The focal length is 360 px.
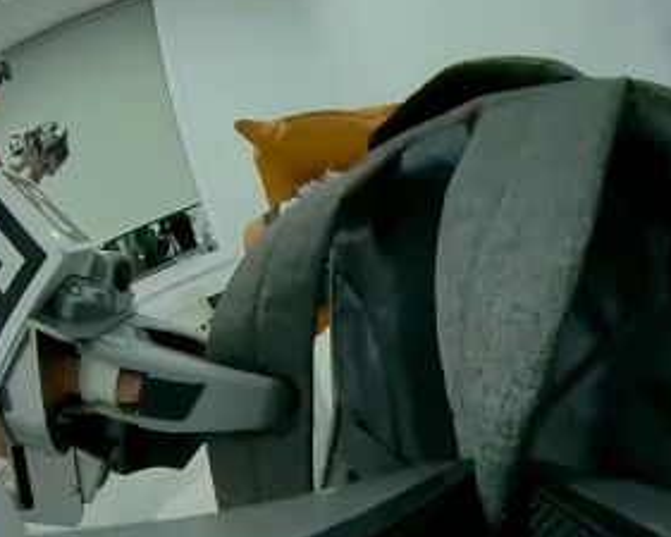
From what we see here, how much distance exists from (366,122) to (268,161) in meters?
0.175

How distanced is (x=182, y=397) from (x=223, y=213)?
297.3cm

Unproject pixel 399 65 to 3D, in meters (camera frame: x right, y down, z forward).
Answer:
(0.200, -0.802, 1.344)

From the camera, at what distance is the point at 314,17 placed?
2.198 metres

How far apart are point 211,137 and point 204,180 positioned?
12.62 inches

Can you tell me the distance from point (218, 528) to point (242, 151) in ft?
9.904

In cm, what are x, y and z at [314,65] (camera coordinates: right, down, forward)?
(-23.2, -141.3, 252.1)

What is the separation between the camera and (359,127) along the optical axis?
0.619 meters

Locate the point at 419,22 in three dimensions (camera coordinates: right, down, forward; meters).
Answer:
(0.216, -0.846, 1.110)

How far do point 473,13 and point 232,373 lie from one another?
1062 millimetres

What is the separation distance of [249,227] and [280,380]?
42.8cm

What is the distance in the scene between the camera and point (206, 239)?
311.5 centimetres

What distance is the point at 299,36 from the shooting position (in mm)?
2617

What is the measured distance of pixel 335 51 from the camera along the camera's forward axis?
6.565ft

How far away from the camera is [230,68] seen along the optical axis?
2.706m

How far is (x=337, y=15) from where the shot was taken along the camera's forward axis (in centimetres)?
180.5

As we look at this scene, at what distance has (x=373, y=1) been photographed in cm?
138.5

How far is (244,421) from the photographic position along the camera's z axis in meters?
0.186
